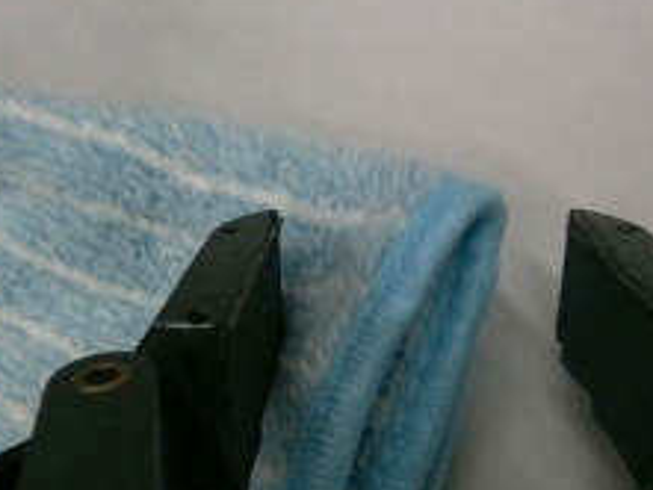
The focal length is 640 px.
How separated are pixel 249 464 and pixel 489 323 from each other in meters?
0.05

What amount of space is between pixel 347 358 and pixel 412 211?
0.03m

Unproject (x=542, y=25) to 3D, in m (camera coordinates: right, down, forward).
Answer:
(0.054, -0.055, 0.154)

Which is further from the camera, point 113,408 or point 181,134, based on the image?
point 181,134

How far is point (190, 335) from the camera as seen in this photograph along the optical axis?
2.89 inches

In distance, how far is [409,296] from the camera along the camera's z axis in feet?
0.32

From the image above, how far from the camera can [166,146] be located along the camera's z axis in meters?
0.14

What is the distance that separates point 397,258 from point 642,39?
0.297 feet

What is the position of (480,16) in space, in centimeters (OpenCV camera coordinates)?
(4.0, -5.9, 16.1)

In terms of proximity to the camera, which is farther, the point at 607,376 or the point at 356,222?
the point at 356,222

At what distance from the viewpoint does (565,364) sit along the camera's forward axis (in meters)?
0.12

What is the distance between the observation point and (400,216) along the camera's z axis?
113mm

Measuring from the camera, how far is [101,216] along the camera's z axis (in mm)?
145

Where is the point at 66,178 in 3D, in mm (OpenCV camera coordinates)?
(-59, -15, 150)

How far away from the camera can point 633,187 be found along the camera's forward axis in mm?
128

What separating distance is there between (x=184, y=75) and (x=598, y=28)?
111mm

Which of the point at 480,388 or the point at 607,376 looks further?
the point at 480,388

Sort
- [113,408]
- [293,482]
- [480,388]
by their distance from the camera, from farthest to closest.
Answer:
[480,388]
[293,482]
[113,408]

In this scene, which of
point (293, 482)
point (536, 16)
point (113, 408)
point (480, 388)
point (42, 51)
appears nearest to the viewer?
point (113, 408)

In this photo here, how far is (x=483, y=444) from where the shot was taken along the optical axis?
0.368ft

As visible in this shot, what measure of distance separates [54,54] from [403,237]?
150 millimetres

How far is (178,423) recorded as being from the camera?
2.98 inches

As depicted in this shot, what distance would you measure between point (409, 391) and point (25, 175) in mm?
107
